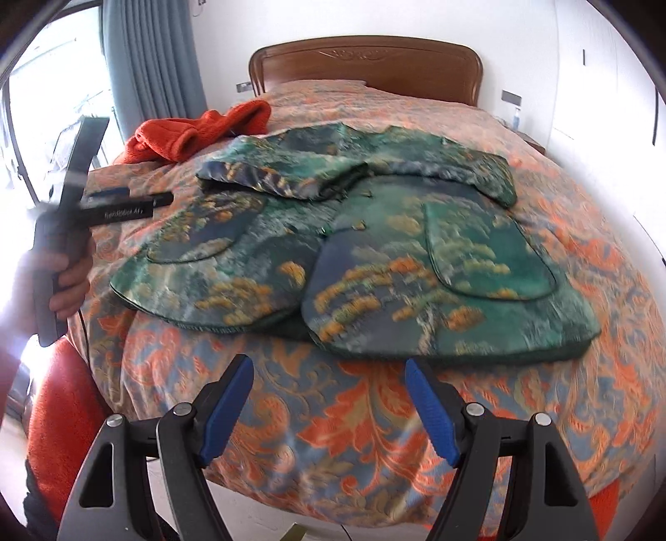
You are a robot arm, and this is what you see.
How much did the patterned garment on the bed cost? I can't tell its price from the photo.
how far away is the bed near (366, 420) from the camera in this shot
A rough figure will do. 17 centimeters
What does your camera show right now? My two gripper fingers are in front of a bed with an orange and blue floral cover, where a green patterned garment is laid out, while a hand at the left holds a black handheld device.
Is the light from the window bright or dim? It's bright, with the window area on the left looking washed out.
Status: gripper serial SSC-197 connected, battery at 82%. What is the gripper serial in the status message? The gripper serial is SSC-197.
